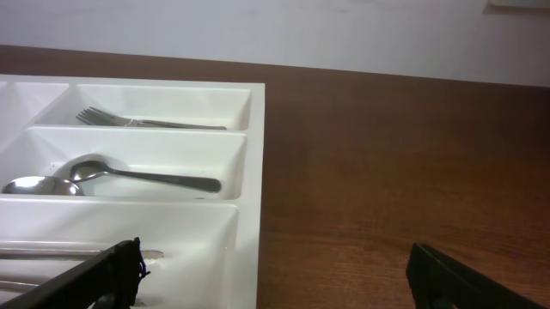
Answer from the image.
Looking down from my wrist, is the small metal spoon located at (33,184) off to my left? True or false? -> true
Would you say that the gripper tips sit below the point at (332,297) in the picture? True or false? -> false
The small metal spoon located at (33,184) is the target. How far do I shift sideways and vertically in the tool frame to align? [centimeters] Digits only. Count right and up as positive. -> -22.6, -6.4
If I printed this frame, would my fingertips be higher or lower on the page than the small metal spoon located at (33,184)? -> lower
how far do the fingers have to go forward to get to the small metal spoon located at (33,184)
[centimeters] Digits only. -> 15.1
